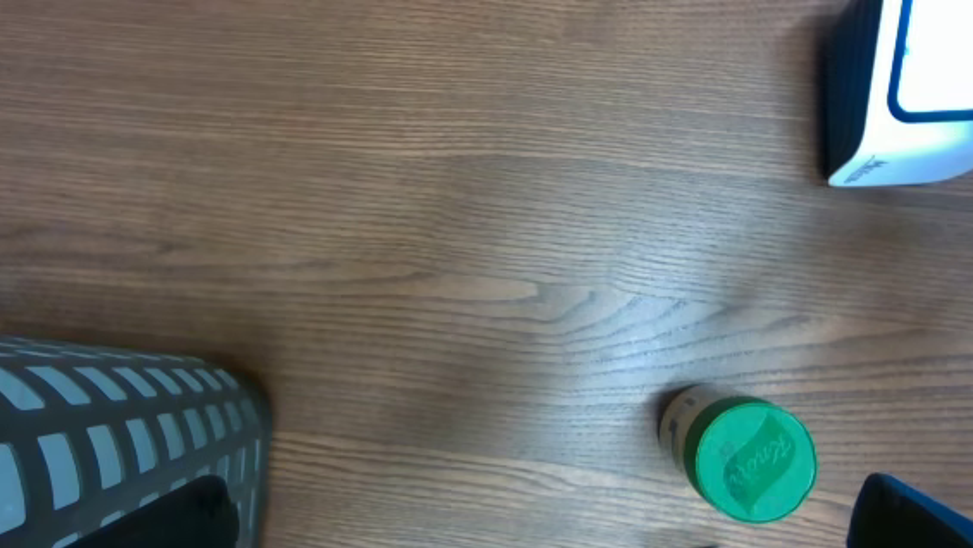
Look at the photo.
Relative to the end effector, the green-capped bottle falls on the right.
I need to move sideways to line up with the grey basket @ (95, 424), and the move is 15 centimetres to the left.
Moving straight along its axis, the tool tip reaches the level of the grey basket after 9 centimetres.
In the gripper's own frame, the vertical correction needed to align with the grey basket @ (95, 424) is 5 centimetres down.
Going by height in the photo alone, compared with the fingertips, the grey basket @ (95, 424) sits higher.
